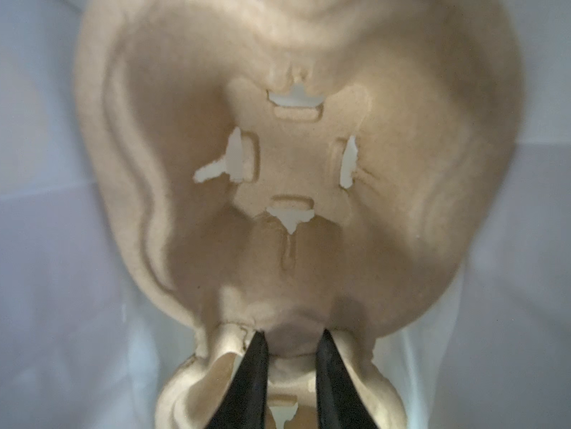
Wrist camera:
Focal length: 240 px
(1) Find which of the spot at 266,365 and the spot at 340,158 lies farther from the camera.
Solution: The spot at 340,158.
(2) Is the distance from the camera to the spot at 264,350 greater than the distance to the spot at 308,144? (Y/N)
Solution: N.
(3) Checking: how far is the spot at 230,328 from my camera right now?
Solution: 0.103 m.
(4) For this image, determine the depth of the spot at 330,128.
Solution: 0.113 m.
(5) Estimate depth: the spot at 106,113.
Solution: 0.061 m.
